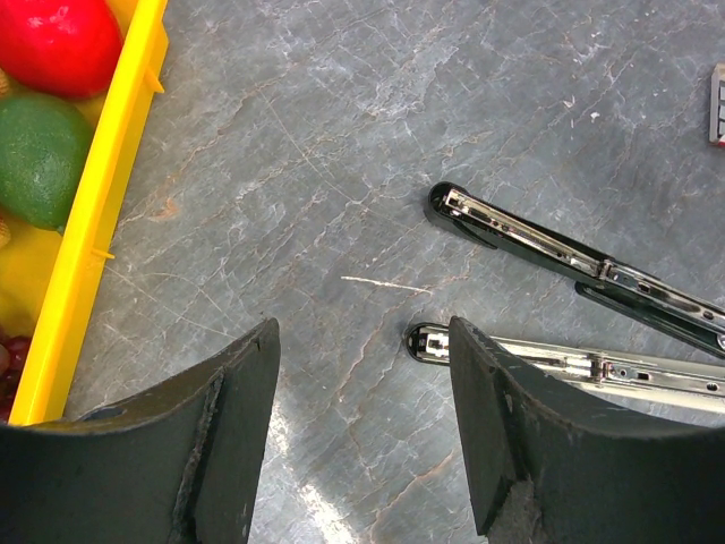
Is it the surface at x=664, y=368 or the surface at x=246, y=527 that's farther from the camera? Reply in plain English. Probably the surface at x=664, y=368.
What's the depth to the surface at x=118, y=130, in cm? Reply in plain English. 25.9 cm, roughly.
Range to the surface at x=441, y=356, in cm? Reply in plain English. It's about 30.1 cm away.
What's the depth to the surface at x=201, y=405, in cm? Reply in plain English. It's 8.1 cm away.
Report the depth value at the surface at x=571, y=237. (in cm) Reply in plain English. The depth is 35.6 cm.
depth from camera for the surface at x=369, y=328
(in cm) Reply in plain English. Somewhere near 32.3 cm.
